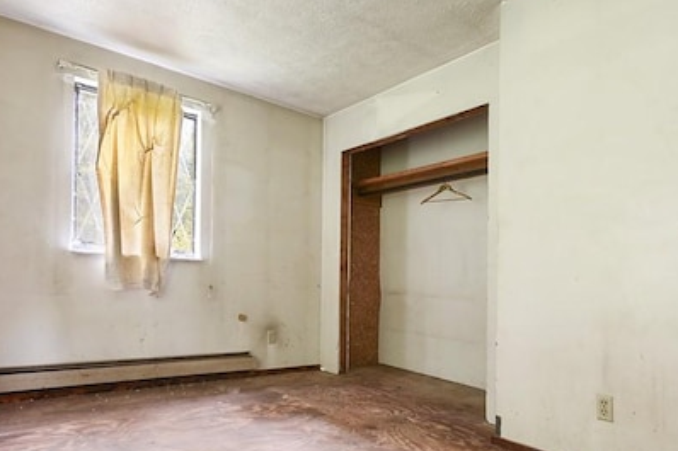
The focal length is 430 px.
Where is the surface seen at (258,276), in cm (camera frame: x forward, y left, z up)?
(419, 77, -51)

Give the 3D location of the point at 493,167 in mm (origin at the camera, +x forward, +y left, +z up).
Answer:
(2772, -994, 358)

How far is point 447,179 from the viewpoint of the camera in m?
4.00

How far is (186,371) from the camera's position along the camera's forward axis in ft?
12.0

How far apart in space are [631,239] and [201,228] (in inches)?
127

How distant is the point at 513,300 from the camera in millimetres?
2339

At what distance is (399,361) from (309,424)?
1.94m

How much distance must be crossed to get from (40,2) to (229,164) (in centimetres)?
166

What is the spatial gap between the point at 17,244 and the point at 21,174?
48cm

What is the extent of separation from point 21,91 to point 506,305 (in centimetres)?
353

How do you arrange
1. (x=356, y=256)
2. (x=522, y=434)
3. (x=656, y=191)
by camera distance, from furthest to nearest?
1. (x=356, y=256)
2. (x=522, y=434)
3. (x=656, y=191)

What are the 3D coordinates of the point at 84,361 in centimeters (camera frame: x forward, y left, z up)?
(326, 189, -103)

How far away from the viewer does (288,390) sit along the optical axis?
3.51 metres

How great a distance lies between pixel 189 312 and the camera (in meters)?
3.77

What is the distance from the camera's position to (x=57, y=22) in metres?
3.21

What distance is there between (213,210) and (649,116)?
3264 millimetres

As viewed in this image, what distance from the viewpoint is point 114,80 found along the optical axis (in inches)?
138

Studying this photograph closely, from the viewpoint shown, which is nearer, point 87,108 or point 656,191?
point 656,191

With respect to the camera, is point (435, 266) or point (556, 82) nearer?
point (556, 82)

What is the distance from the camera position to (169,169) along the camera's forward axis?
3.66m

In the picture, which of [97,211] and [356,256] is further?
[356,256]

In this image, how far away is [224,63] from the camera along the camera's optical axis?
3.65 m

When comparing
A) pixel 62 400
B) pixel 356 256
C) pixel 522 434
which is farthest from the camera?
pixel 356 256
